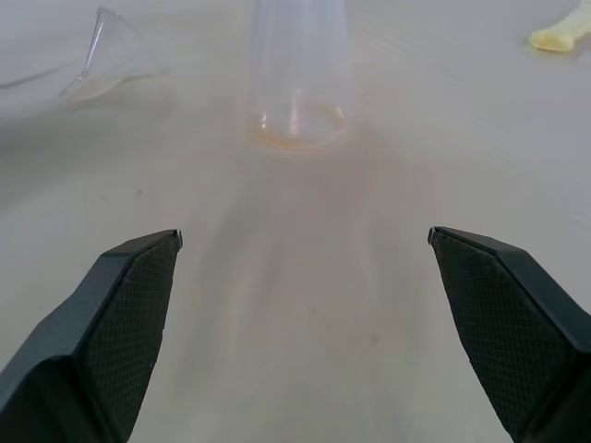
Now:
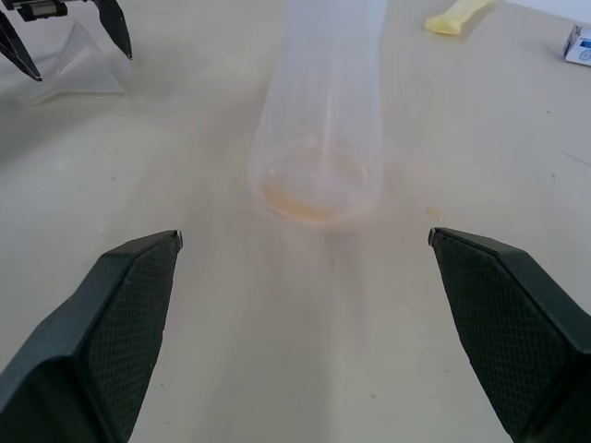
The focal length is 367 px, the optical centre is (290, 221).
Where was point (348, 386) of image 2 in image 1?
out of view
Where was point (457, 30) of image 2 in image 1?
[568, 47]
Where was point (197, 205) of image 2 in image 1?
[221, 234]
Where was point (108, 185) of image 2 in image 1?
[135, 199]
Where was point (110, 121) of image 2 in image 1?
[155, 130]
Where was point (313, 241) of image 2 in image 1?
[350, 298]
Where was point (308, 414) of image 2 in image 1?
out of view
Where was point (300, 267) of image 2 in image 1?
[327, 332]
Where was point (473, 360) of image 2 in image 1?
on the gripper
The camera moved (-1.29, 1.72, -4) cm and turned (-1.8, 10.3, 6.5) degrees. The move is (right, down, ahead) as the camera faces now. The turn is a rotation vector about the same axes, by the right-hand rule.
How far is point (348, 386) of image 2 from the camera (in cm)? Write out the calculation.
In image 1: out of view, so can't triangulate
Depth by eye ≈ 15.5 cm
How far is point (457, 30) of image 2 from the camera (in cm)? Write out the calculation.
In image 1: (568, 47)
Lens distortion: small
With the camera's turn undone = (568, 47) rotated by (1.8, -10.3, -6.5) degrees = (460, 27)
Parallax in x = 460 − 457 = 3 px, too small to triangulate
Depth by eye ≈ 47.3 cm
